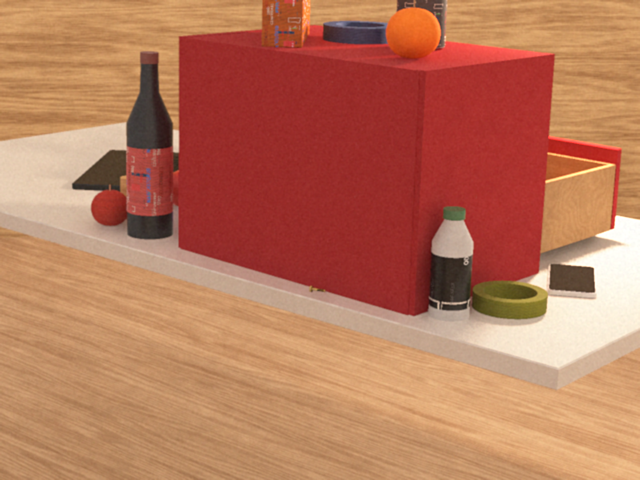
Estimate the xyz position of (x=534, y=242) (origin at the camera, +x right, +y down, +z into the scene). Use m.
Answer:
(0.326, 0.004, 2.019)

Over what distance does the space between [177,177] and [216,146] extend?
35.2cm

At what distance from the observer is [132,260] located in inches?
83.61

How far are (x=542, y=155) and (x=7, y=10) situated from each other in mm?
2845

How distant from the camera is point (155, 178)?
2149mm

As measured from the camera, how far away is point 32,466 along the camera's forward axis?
9.250ft

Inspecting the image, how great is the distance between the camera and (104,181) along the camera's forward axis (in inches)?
99.59

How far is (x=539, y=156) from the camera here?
6.502ft

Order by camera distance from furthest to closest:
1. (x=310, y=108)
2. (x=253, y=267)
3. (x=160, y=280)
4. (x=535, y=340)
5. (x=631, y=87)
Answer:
(x=631, y=87), (x=160, y=280), (x=253, y=267), (x=310, y=108), (x=535, y=340)

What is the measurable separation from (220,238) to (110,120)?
259.1 centimetres

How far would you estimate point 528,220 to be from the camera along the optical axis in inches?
78.48

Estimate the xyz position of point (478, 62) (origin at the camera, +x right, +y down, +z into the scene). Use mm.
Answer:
(220, -247, 1841)

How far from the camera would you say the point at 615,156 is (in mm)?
2214

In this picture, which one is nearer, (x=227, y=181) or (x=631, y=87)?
(x=227, y=181)

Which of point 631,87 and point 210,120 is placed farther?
point 631,87

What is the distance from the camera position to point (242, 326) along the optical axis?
375.0 cm

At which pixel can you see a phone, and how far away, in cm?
(572, 281), 198.0 cm

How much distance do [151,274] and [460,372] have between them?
1207 millimetres
